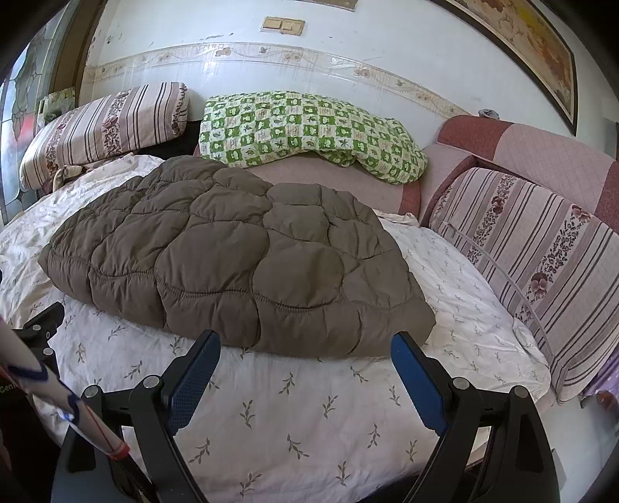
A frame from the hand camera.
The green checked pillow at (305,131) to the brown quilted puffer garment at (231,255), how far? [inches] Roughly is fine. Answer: 20
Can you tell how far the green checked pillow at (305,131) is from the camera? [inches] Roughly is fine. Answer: 23
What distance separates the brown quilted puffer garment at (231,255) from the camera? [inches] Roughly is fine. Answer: 9
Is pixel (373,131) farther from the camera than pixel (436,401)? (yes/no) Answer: Yes.
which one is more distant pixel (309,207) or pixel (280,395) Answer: pixel (309,207)
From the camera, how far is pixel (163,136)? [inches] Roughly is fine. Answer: 24
